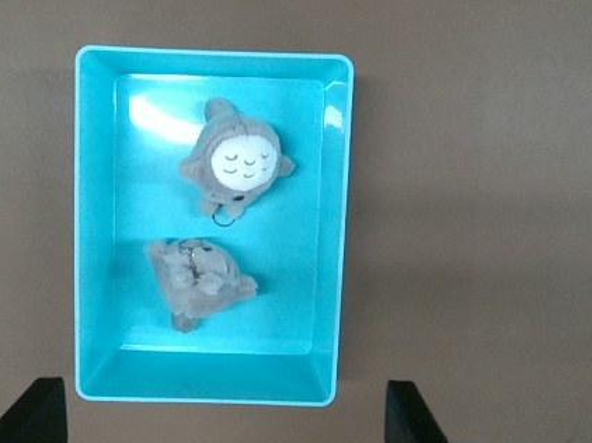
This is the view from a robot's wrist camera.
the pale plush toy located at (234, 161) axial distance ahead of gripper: 0.350 metres.
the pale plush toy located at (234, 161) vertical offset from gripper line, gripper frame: 0.073 metres up.
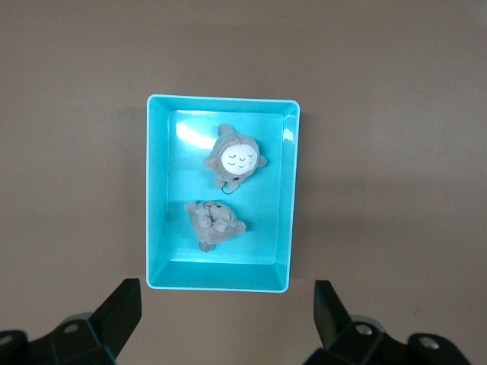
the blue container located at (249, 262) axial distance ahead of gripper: 0.426 metres.
